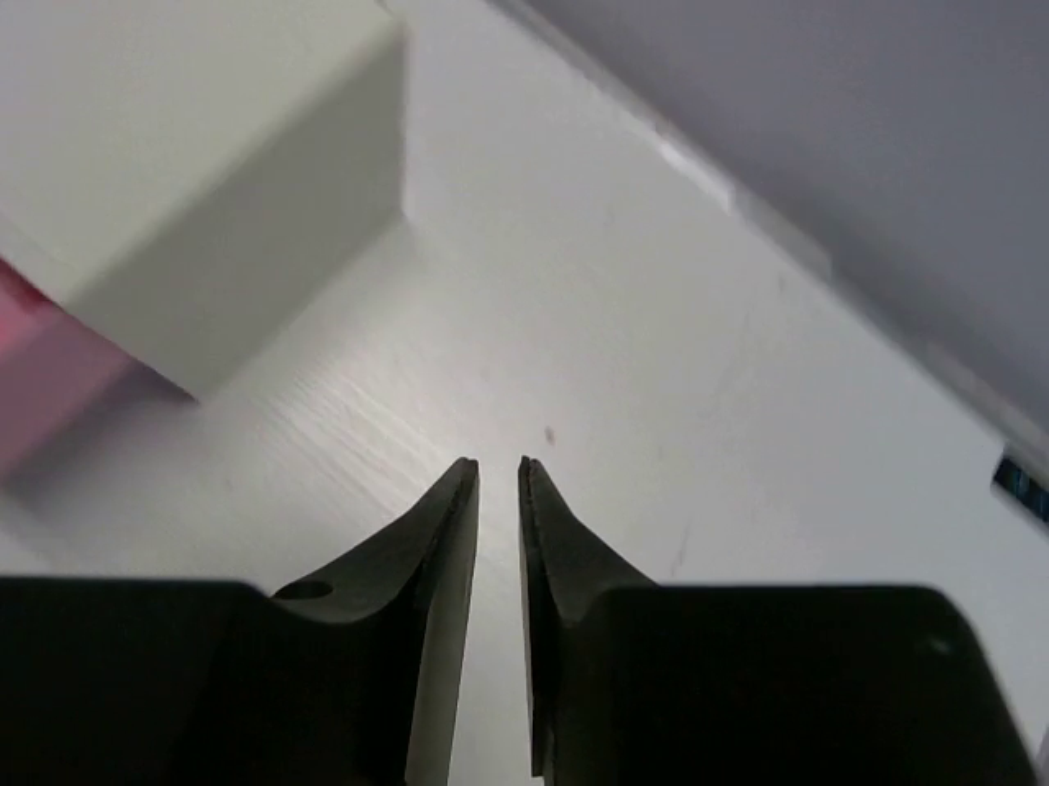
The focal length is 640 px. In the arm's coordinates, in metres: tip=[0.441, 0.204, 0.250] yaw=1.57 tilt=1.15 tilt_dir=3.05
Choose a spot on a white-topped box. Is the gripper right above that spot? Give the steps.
White-topped box: at (215, 182)
Spot straight below the gripper: (433, 529)
Offset right in the picture ≈ -0.093 m
Offset up in the picture ≈ 0.111 m
Picture right, in the arm's axes = (cos(yaw), sin(yaw)) = (cos(1.57), sin(1.57)) = (0.001, 1.000)
Picture up, in the arm's axes = (-sin(yaw), cos(yaw)) = (-1.000, 0.001)
Move = offset right × picture right + offset up × picture up = -0.093 × (0.001, 1.000) + 0.111 × (-1.000, 0.001) = (-0.111, -0.093) m
Target = tip + move = (0.441, 0.204) + (-0.111, -0.093) = (0.330, 0.111) m
Length of the move = √((-0.111)² + (-0.093)²) = 0.145 m
Lined up (within 0.02 m)? 0.145 ≥ 0.02, so no
